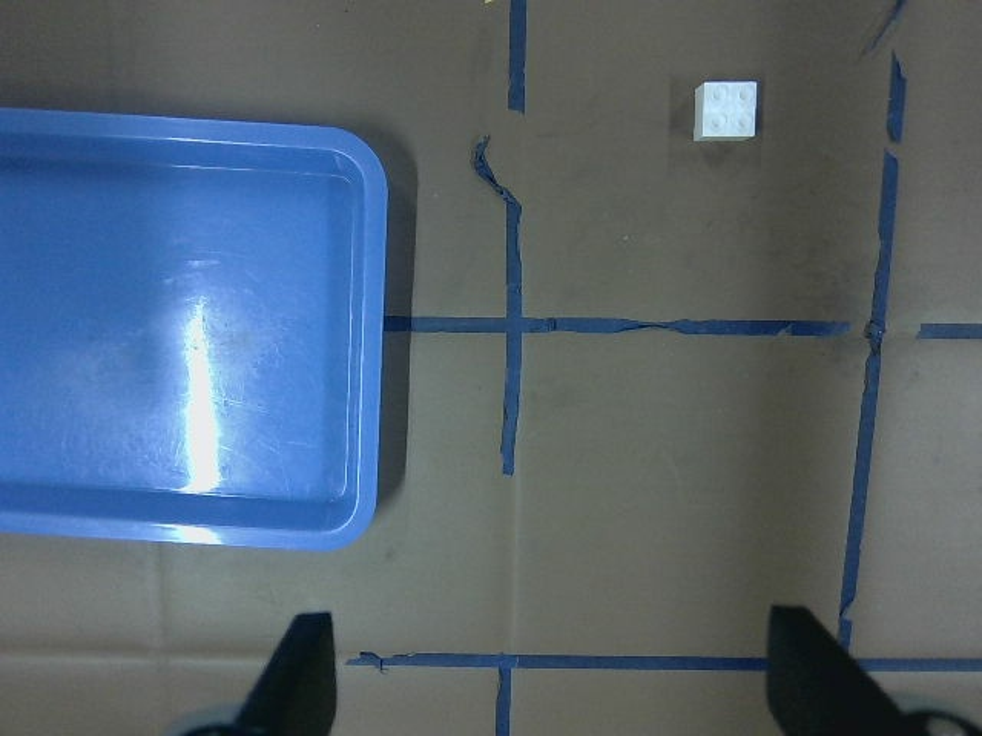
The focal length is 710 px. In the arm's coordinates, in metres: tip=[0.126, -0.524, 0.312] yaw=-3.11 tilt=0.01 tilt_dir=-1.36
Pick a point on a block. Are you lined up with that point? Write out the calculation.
Block: at (724, 103)
Going straight down, the gripper lands at: (514, 408)
Error right in the image ≈ 0.128 m
Error up in the image ≈ 0.186 m
Image right, in the arm's axes = (cos(yaw), sin(yaw)) = (cos(-3.11), sin(-3.11)) = (-1.000, -0.032)
Image up, in the arm's axes = (-sin(yaw), cos(yaw)) = (0.032, -1.000)
Move = error right · image right + error up · image up = 0.128 · (-1.000, -0.032) + 0.186 · (0.032, -1.000) = (-0.122, -0.190) m
Target = tip + move = (0.126, -0.524) + (-0.122, -0.190) = (0.004, -0.714) m
Distance to move = √((-0.122)² + (-0.190)²) = 0.226 m
Lined up (within 0.02 m)? 0.226 ≥ 0.02, so no
